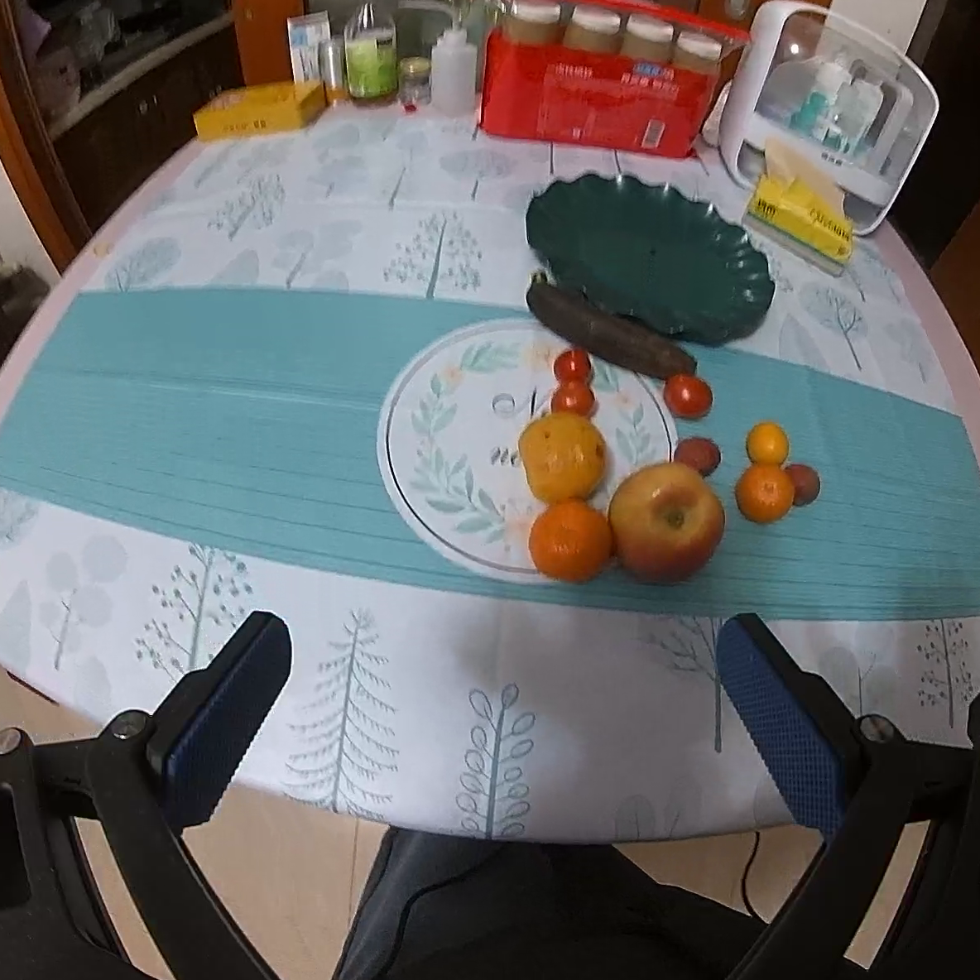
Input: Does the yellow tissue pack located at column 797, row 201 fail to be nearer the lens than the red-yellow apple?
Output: yes
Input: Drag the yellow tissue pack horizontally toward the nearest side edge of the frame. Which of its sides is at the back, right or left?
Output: left
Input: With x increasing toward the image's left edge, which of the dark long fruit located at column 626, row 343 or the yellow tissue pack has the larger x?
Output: the dark long fruit
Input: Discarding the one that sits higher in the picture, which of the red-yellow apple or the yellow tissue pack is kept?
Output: the red-yellow apple
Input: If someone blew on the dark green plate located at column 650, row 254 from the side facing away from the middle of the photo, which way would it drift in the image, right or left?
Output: left
